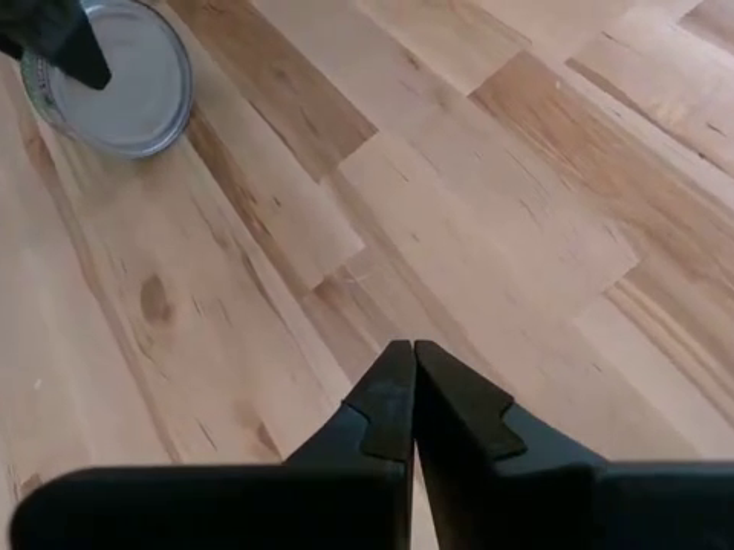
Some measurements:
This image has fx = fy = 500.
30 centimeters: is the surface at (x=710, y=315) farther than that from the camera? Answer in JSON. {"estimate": false}
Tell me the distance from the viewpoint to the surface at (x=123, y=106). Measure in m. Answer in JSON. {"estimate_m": 0.281}
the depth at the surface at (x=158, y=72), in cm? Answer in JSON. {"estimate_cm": 28.5}
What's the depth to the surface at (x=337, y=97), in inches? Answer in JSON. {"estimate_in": 11.1}
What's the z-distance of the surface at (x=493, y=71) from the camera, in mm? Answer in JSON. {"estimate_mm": 254}
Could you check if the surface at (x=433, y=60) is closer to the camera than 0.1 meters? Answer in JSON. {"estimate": false}
